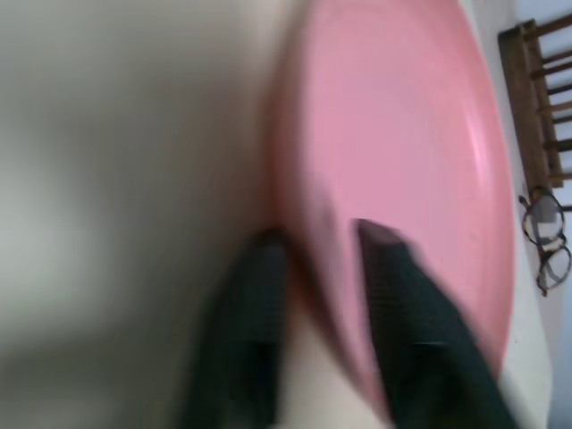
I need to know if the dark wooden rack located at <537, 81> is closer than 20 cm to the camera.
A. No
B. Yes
A.
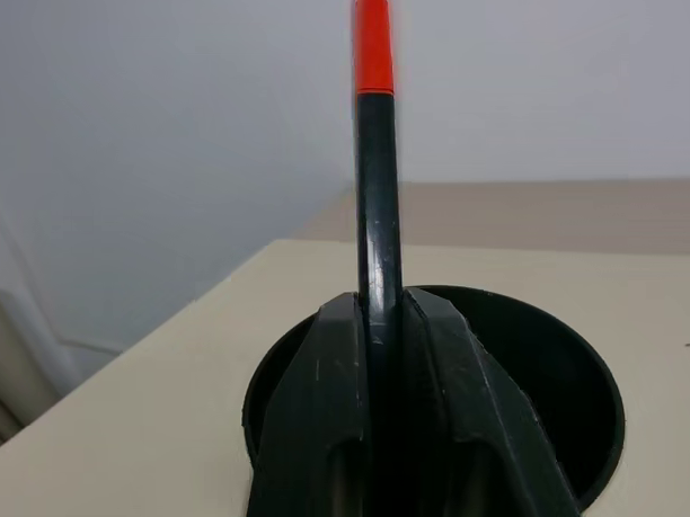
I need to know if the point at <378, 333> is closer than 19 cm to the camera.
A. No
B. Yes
B.
